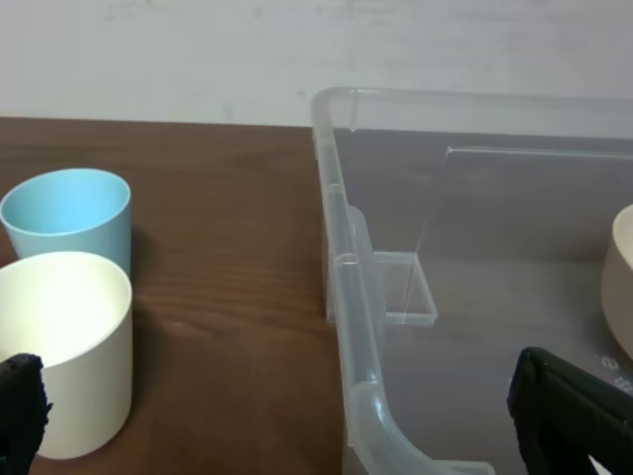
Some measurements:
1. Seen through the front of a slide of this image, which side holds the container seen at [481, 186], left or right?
Right
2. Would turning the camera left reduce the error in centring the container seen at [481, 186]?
No
